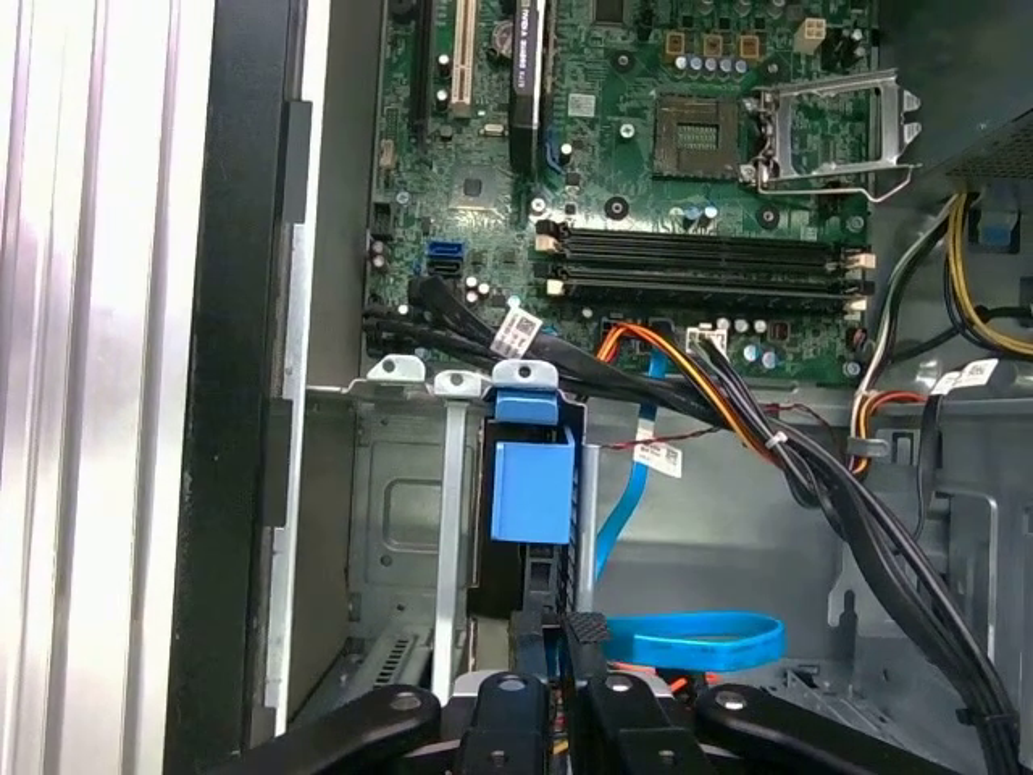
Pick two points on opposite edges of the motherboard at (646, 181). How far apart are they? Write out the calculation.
Actual span ≈ 23.2 cm
Opposite edges: (375, 166), (860, 193)
Span in the image = √((860 − 375)² + (193 − 166)²) = 486 px
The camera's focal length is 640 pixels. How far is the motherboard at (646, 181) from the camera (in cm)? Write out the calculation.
Distance from the camera = focal length × actual span ÷ span in the image = 640 × 23.2 ÷ 486 = 30.6 cm
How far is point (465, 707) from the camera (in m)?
0.112
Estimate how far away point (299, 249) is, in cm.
16.1
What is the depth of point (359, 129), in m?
0.285
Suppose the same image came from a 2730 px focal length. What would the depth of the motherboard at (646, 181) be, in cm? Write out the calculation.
Distance from the camera = focal length × actual span ÷ span in the image = 2730 × 23.2 ÷ 486 = 130.3 cm
